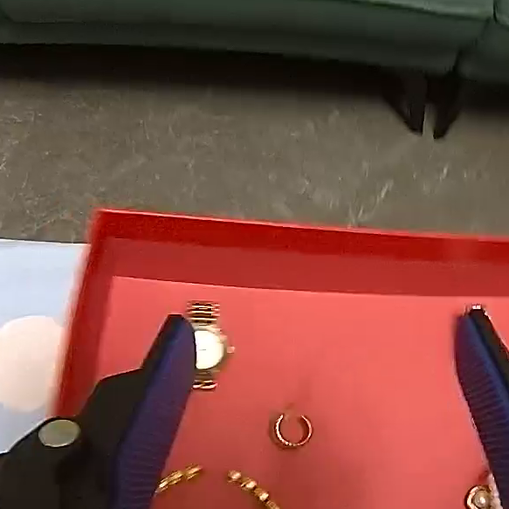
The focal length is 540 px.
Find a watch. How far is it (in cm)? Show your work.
Location: (210, 343)
Edge pixels: (207, 302), (214, 387)
Size in the image = sqrt((214 - 207)^2 + (387 - 302)^2) = 85 px
True size: about 3.6 cm
Depth = focal length * true size / size in the image = 540 * 3.6 / 85 = 22.9 cm
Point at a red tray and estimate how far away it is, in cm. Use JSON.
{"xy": [336, 323], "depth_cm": 24.8}
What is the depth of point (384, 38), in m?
0.73
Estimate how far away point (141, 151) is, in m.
0.82
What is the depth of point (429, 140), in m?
0.96
